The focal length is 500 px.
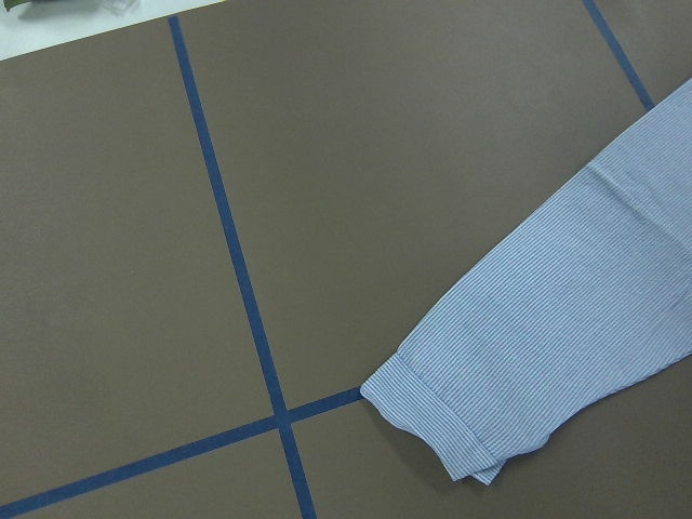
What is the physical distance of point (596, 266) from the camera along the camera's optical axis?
415 millimetres

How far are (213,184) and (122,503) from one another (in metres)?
0.259

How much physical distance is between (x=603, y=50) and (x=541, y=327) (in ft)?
0.930

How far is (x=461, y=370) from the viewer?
0.383m

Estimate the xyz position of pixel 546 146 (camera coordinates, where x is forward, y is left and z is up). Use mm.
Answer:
(450, -179, 104)

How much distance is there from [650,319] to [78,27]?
683 mm

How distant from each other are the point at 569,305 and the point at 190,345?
0.304m

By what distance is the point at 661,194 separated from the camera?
0.435 metres

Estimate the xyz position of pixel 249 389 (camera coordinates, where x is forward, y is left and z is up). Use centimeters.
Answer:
(38.8, 7.5, -9.8)

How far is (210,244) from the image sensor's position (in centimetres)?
42.3

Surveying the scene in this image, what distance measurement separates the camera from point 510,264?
0.414 metres

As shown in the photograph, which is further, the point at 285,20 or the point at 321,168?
the point at 285,20

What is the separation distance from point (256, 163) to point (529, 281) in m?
0.252

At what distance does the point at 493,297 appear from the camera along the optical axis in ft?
1.329

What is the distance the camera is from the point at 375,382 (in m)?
0.384

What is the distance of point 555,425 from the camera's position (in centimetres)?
37.5

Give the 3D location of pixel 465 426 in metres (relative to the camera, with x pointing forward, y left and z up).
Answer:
(0.371, -0.088, -0.121)

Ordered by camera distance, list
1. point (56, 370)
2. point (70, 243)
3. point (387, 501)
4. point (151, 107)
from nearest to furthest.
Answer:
point (387, 501)
point (56, 370)
point (70, 243)
point (151, 107)

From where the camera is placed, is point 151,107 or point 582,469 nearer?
point 582,469

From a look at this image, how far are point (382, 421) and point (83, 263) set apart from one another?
275 millimetres

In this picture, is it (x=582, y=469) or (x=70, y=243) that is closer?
(x=582, y=469)

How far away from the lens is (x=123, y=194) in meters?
0.436

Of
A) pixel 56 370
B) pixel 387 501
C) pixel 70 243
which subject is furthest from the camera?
pixel 70 243
